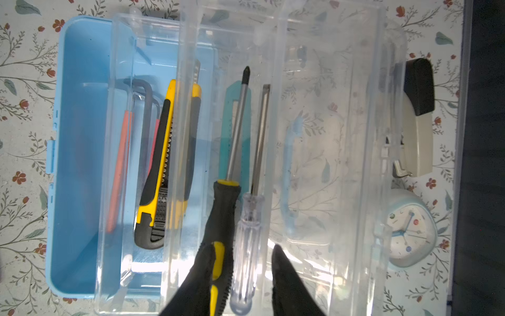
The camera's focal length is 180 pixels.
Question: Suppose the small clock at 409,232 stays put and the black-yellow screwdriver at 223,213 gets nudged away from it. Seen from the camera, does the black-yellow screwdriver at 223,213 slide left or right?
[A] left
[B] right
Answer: [A]

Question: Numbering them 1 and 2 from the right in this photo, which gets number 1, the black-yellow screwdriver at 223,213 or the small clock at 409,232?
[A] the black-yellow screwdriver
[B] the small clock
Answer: [B]

